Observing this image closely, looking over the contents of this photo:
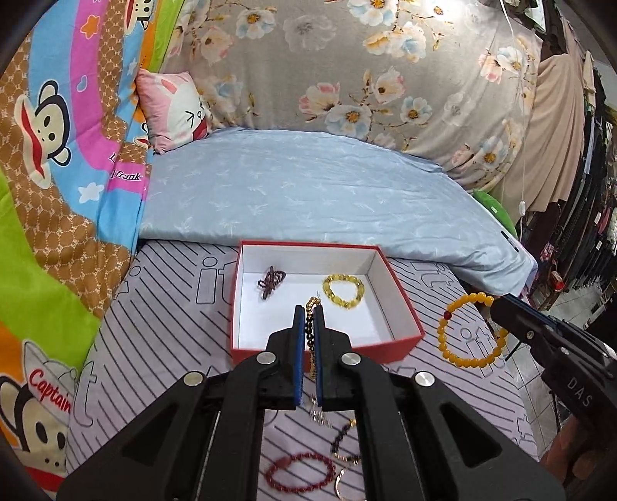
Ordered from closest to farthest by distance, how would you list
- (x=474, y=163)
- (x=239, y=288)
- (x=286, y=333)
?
(x=286, y=333)
(x=239, y=288)
(x=474, y=163)

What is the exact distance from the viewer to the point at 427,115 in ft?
3.088

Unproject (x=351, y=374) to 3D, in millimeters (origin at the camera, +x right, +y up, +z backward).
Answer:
(14, -39, -66)

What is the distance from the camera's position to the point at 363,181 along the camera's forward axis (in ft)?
2.394

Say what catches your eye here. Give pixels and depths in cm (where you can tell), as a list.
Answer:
- red bead bracelet (300, 472)
- yellow bracelet (327, 288)
- orange-yellow bead bracelet (468, 360)
- tiled floor (570, 308)
- dark brown bracelet (271, 283)
- red box (400, 347): 25.8 cm

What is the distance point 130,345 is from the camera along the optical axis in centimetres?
23.0

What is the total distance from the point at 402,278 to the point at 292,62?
95.8cm

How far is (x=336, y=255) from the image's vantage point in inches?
15.33

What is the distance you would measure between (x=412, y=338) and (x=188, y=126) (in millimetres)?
974

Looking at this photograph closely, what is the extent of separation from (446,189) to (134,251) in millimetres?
1167

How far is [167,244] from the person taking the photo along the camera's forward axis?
1.310 ft

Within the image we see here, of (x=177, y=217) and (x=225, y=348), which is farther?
(x=177, y=217)

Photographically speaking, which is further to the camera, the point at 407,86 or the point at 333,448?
the point at 407,86

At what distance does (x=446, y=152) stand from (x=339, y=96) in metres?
0.635

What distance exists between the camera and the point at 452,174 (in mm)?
1096

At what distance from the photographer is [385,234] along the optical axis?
48.7 cm

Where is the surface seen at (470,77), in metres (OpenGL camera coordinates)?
(0.809, 0.867, -0.731)

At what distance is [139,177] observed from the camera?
1.438ft
